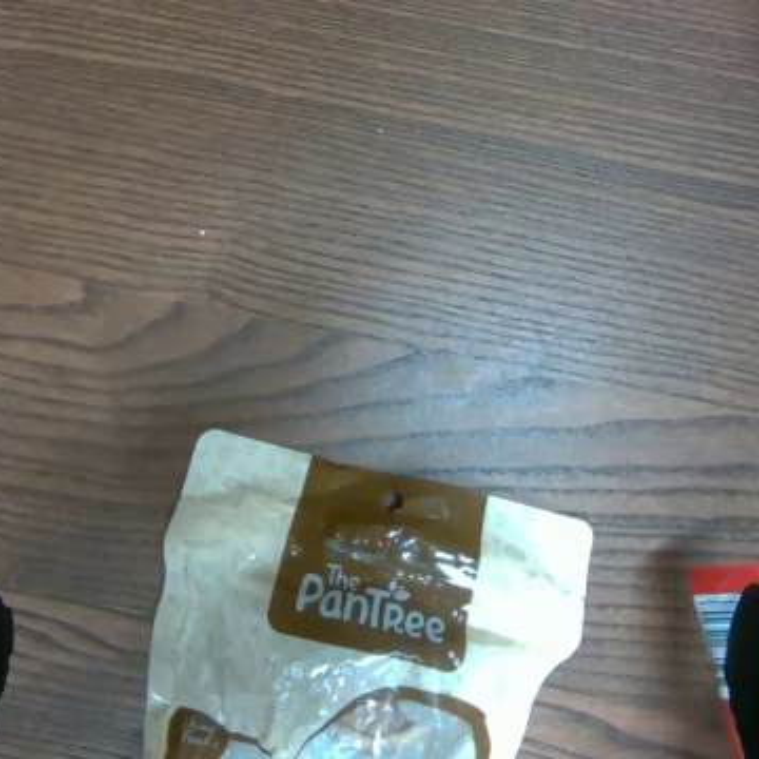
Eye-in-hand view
Looking at the image, how far left or right of the fingertips is the packet (inches)? Answer: right 0.2
How far in front of the tool tip does the packet sit along the gripper's pointing direction, ignoring sideways offset (inches)? Answer: 4.3
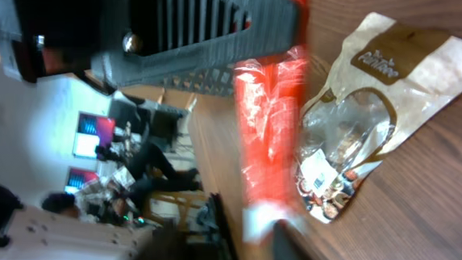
Looking at the image, how far left or right of the fingertips is the packet at (406, 67) (inches)? Answer: right 6.9
How far in front of the tool tip does the packet at (406, 67) sit along the gripper's pointing direction, ignoring sideways offset (inches)? Answer: 7.3
